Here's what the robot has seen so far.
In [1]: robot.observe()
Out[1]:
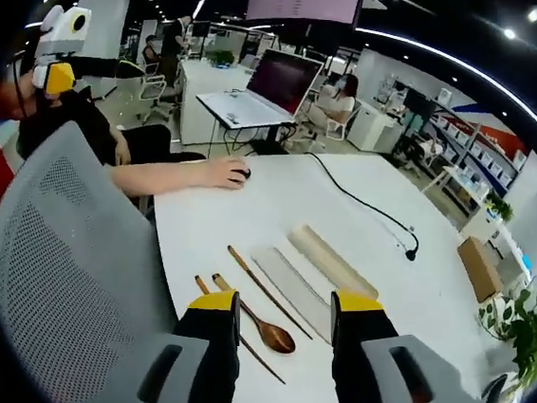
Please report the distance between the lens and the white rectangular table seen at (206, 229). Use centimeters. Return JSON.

{"result_cm": 39.8}

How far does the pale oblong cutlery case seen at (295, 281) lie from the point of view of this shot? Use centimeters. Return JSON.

{"result_cm": 35.6}

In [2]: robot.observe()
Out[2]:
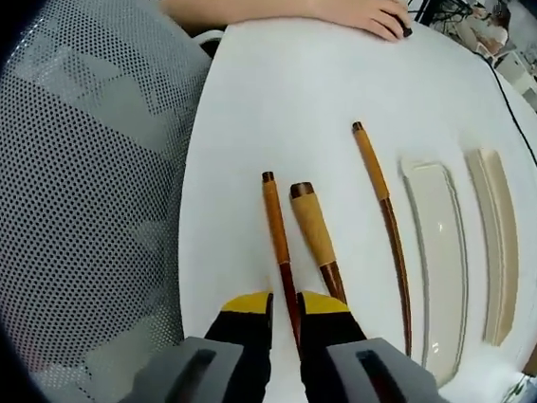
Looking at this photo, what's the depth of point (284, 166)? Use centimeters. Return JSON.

{"result_cm": 13.9}

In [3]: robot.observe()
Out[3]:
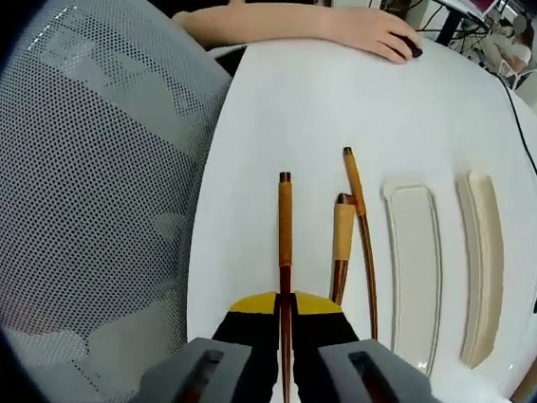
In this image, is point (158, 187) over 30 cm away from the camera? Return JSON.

{"result": false}

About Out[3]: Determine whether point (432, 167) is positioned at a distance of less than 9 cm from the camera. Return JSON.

{"result": false}

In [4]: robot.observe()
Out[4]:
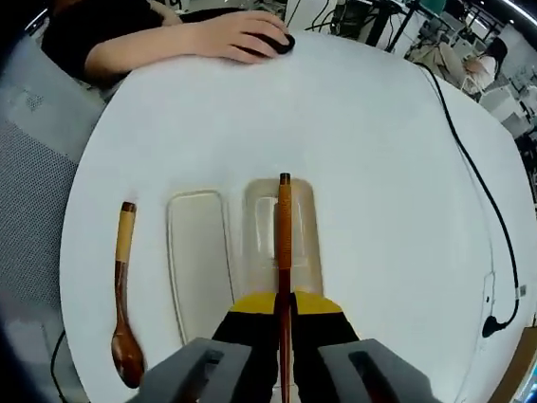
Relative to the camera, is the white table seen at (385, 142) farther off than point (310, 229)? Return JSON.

{"result": true}

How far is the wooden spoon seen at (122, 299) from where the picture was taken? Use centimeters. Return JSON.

{"result_cm": 12.6}

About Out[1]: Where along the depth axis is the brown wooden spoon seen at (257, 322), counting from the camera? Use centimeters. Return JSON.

{"result_cm": 28.2}

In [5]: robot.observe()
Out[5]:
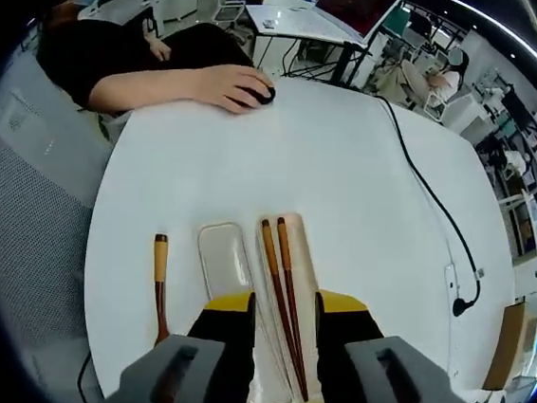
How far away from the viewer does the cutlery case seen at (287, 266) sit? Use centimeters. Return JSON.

{"result_cm": 21.1}

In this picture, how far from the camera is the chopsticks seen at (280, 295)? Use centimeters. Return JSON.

{"result_cm": 19.9}

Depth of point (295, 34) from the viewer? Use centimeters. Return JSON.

{"result_cm": 30.3}

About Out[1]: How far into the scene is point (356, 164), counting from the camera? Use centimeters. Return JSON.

{"result_cm": 84.6}

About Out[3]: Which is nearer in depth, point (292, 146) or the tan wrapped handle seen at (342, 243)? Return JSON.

{"result": "tan wrapped handle seen at (342, 243)"}

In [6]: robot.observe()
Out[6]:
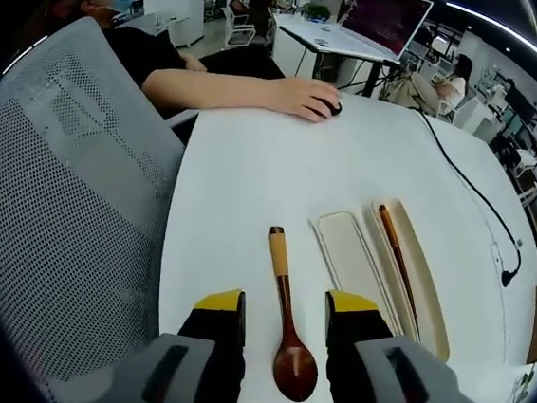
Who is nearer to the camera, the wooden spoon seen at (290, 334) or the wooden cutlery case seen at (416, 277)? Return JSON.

{"result": "wooden spoon"}

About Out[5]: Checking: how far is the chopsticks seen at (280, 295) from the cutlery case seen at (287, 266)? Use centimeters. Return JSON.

{"result_cm": 3.4}

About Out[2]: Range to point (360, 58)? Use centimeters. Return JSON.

{"result_cm": 16.1}

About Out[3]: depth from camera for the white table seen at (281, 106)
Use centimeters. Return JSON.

{"result_cm": 19.4}

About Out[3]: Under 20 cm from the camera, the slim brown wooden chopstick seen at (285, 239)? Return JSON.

{"result": true}

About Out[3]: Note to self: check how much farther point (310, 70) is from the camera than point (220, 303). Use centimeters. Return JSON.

{"result_cm": 4.5}

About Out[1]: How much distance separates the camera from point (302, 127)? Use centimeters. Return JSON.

{"result_cm": 229.0}

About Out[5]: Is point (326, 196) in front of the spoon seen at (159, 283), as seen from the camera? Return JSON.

{"result": false}

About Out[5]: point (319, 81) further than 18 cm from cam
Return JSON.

{"result": true}

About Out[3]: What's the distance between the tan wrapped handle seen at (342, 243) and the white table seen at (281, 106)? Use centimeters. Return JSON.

{"result_cm": 14.9}

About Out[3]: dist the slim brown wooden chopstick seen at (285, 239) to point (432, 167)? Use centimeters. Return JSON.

{"result_cm": 17.1}

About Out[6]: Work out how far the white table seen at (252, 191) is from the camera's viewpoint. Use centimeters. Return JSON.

{"result_cm": 24.5}

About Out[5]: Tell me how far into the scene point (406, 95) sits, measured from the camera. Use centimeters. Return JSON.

{"result_cm": 142.3}

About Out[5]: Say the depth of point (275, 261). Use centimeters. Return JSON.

{"result_cm": 21.3}

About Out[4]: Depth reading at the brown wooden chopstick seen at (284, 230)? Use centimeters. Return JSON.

{"result_cm": 12.3}

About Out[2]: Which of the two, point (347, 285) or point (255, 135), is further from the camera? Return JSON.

{"result": "point (255, 135)"}

